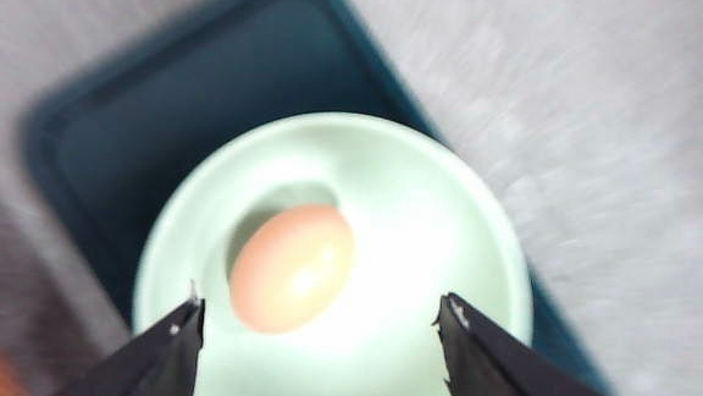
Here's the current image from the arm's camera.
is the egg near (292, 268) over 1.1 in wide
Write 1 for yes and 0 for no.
1

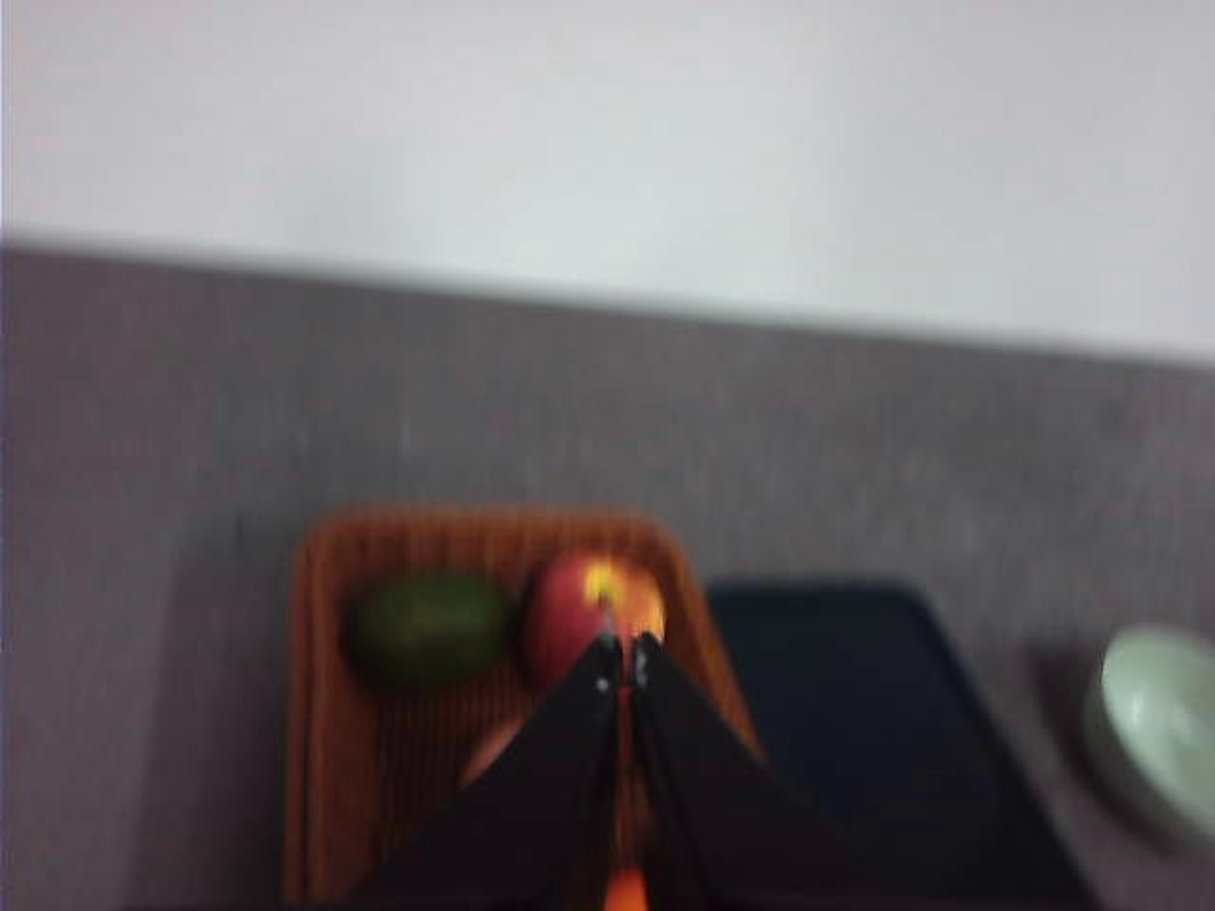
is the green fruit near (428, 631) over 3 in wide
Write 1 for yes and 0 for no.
0

